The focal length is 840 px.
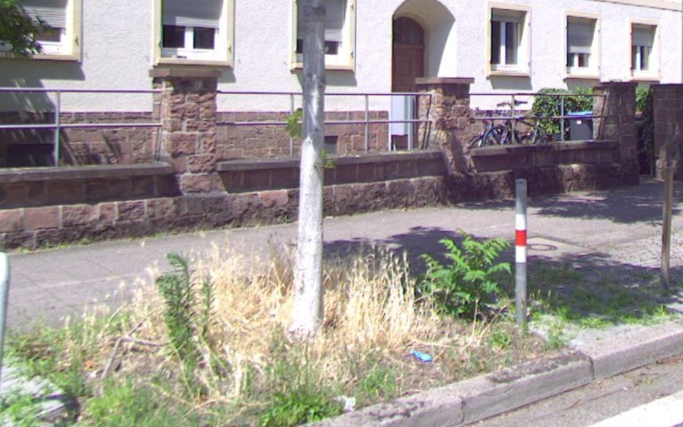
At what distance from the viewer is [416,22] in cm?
1888

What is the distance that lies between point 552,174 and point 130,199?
6.05m

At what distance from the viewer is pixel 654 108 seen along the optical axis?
14252mm

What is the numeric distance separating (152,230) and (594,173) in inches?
268

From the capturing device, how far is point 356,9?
16883 mm

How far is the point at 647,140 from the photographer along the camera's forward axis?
47.7 feet

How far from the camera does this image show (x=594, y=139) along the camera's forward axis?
40.1 feet

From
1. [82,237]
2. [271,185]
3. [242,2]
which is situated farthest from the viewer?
[242,2]

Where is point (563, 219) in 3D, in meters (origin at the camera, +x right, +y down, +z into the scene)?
(2.46, 0.07, 9.20)

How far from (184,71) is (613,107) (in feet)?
23.5

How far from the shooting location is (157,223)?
8.55m

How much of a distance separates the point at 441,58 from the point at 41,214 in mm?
12332

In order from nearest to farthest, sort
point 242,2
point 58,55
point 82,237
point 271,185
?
point 82,237
point 271,185
point 58,55
point 242,2

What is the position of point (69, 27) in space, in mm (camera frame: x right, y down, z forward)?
(-4374, -2912, 13781)

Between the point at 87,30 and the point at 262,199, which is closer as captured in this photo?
the point at 262,199

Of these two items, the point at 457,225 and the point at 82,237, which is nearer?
the point at 82,237

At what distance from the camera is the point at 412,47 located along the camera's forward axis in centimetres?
1873

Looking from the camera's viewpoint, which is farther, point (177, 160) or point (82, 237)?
point (177, 160)

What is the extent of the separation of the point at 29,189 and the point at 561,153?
7.25 meters

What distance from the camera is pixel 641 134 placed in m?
14.6

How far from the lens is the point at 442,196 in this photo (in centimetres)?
1064

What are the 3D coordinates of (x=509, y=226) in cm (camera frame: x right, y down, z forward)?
(178, 13, 885)

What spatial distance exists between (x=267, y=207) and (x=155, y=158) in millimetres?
1278
